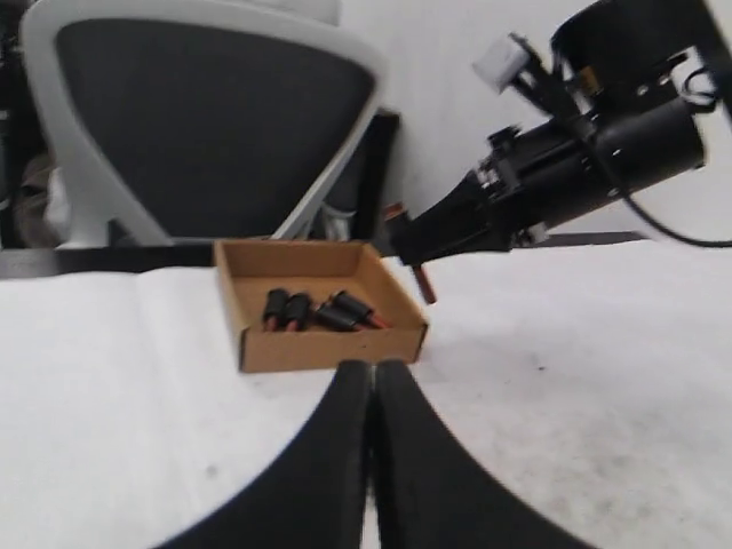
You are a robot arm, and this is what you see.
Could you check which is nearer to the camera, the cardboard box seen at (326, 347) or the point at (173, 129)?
Looking at the cardboard box seen at (326, 347) and the point at (173, 129), what sits nearer the lens is the cardboard box seen at (326, 347).
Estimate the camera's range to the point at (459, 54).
The point at (459, 54) lies at roughly 1.320 metres from the camera.
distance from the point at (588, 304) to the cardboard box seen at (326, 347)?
The direct distance between the point at (588, 304) and the cardboard box seen at (326, 347) works out to 0.344 metres.
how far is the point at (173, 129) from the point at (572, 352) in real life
Measured point to point, the point at (572, 352) and the point at (173, 129) are 0.539 metres apart.
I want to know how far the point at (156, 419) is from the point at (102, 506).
As the crow flies, the point at (156, 419) to the point at (102, 506) is 0.068 metres.
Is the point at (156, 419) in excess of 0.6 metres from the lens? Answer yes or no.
no
